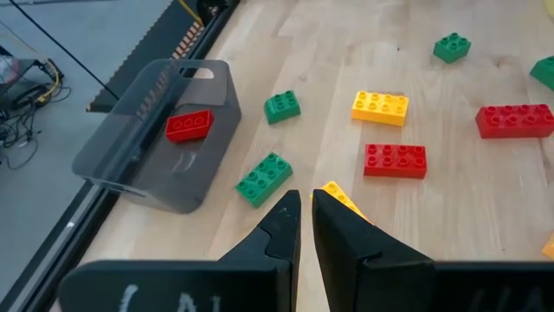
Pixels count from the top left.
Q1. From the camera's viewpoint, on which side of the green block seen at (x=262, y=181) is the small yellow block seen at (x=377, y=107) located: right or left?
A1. Right.

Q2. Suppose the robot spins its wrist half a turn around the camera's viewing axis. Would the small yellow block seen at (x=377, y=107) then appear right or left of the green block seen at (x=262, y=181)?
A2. Left.

